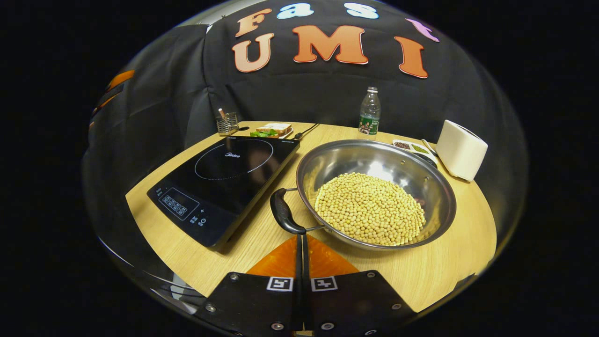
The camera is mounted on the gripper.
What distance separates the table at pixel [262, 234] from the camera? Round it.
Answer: 0.22 m
